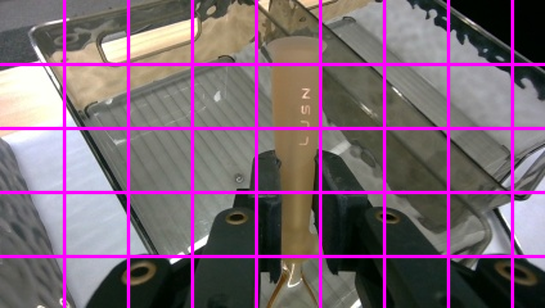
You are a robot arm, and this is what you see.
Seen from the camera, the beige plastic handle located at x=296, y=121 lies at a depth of 8.5 centimetres.
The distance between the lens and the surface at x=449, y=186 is 16.3 centimetres.
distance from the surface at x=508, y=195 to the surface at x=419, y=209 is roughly 5.0 centimetres
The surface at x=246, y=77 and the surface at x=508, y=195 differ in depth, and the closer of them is the surface at x=508, y=195.
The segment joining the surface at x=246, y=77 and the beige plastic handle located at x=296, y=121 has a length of 21.2 centimetres.
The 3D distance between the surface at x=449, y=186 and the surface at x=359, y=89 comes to 9.8 centimetres.
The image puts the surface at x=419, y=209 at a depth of 18.4 centimetres.
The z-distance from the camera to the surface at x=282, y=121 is 8.6 centimetres.
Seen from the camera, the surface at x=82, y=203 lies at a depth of 19.6 centimetres.
